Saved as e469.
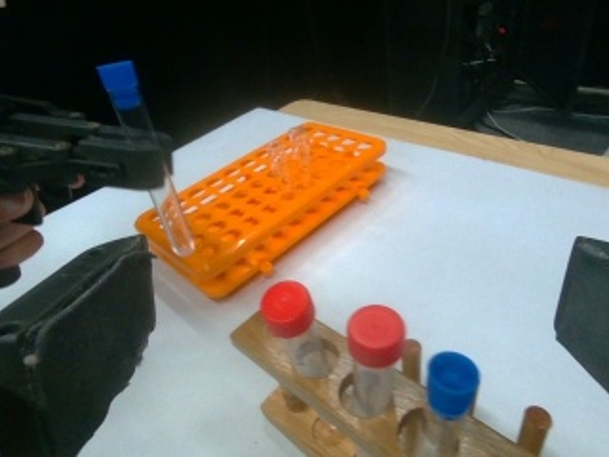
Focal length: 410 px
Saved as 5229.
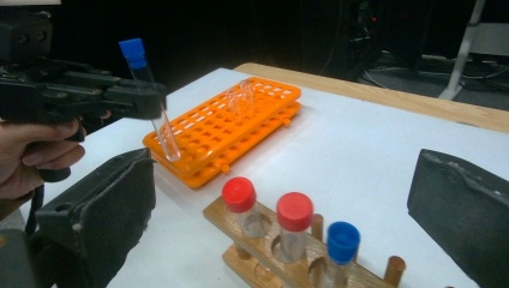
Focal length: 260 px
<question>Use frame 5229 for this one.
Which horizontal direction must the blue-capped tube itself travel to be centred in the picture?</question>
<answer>right</answer>
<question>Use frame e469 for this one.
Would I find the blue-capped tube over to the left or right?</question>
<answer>left</answer>
